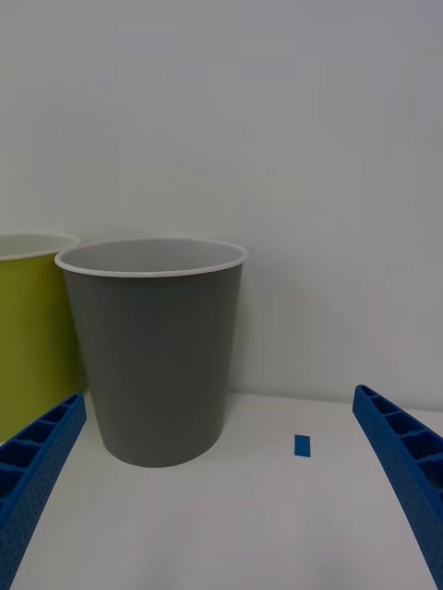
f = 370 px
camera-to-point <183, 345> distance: 13.9 inches
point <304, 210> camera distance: 18.2 inches
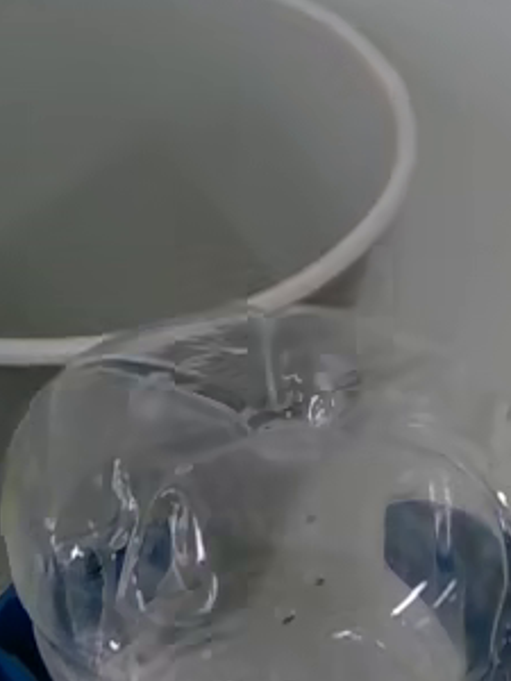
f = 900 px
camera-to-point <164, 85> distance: 14.1 inches
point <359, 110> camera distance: 11.7 inches
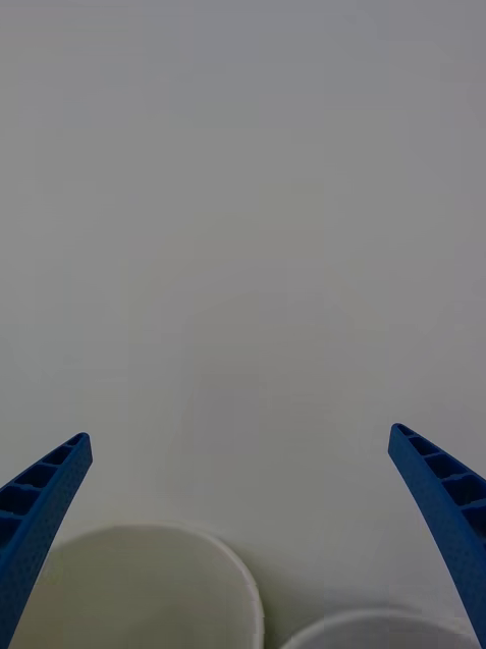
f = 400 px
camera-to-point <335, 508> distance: 11.7 inches
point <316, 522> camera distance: 12.0 inches
